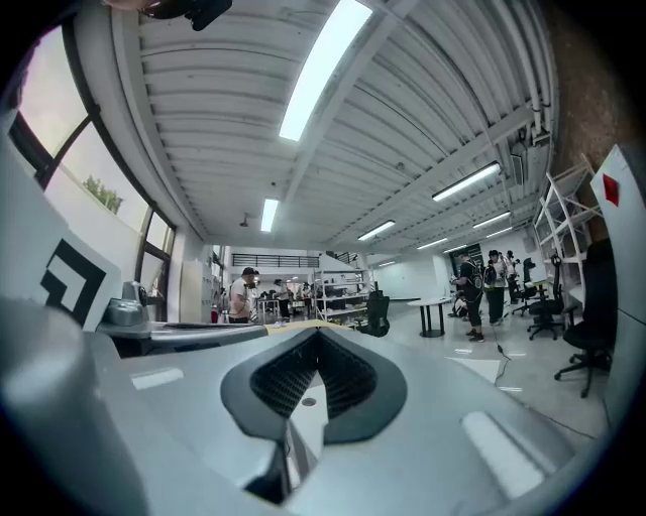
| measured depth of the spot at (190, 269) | 2188 millimetres |
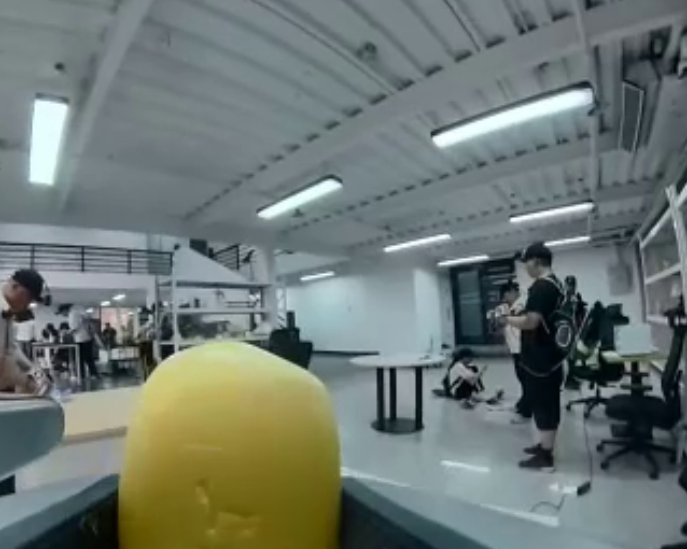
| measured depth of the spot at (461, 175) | 3750 millimetres |
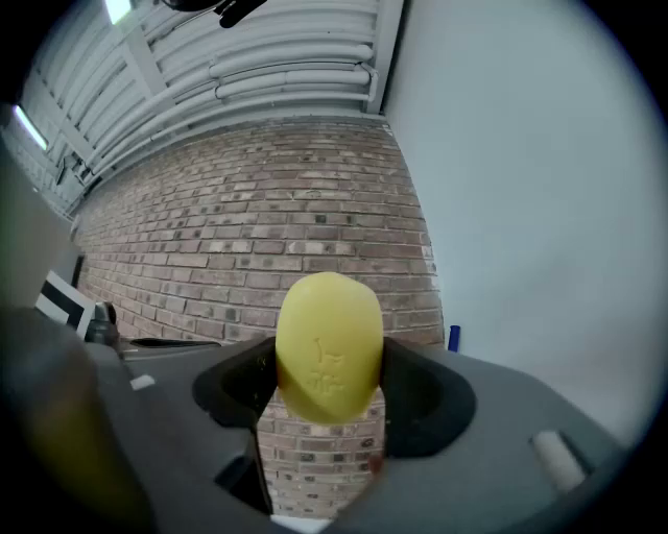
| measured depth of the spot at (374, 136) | 716 millimetres |
